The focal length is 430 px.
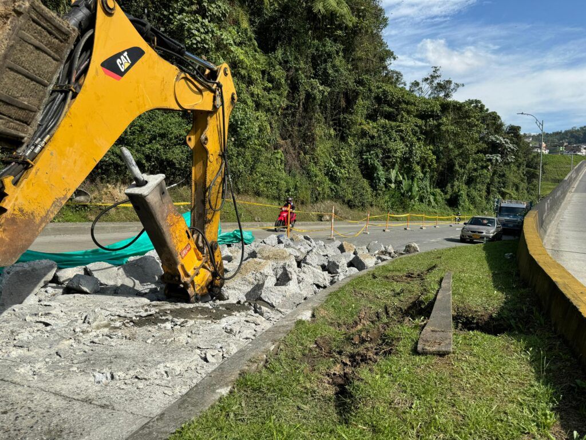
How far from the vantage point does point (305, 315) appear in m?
5.69

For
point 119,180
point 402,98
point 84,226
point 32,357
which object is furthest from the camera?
point 402,98

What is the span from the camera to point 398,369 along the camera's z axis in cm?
376

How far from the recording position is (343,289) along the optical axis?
7.31m

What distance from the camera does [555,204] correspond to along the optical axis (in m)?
27.0

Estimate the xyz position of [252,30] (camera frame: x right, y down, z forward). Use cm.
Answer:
(-224, -1050, 2403)

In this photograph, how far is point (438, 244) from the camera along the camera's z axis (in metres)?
18.4

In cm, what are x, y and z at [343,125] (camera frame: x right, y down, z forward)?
(369, -698, 3192)

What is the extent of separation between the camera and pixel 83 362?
13.8 ft

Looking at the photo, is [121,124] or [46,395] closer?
[46,395]

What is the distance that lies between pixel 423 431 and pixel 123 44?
4.23 metres

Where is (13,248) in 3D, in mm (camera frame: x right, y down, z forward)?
(-2162, 219, 3348)

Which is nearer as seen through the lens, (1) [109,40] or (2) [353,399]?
(2) [353,399]

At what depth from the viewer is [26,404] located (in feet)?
11.3

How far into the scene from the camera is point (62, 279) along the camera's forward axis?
661cm

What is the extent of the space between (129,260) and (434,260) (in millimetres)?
6842

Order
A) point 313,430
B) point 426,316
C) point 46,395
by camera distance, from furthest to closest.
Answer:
point 426,316 → point 46,395 → point 313,430

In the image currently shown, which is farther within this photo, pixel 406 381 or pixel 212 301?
pixel 212 301

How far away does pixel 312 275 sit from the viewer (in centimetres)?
826

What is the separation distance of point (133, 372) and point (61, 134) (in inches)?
87.2

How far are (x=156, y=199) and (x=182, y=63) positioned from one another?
2.15 meters

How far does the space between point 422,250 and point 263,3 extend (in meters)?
16.6

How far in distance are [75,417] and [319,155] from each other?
26084mm
